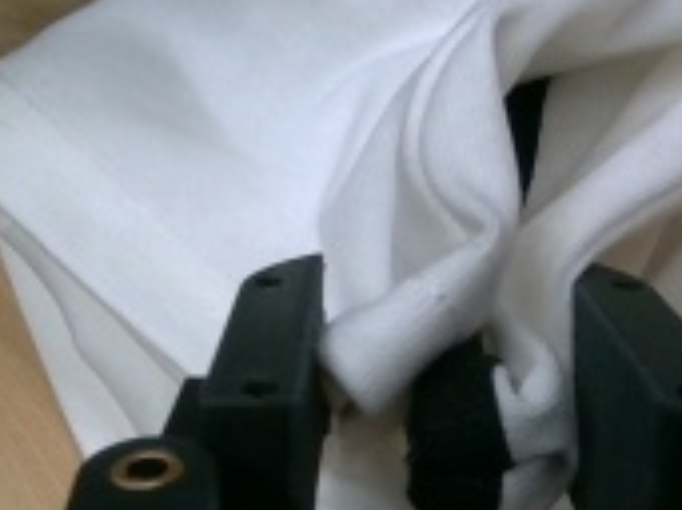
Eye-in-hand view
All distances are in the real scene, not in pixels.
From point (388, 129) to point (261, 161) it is 5.3 cm.
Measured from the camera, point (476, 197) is 9.4 cm away.
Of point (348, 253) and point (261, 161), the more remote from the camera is point (261, 161).
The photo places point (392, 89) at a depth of 16.5 cm.
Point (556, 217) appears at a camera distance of 10.3 cm.
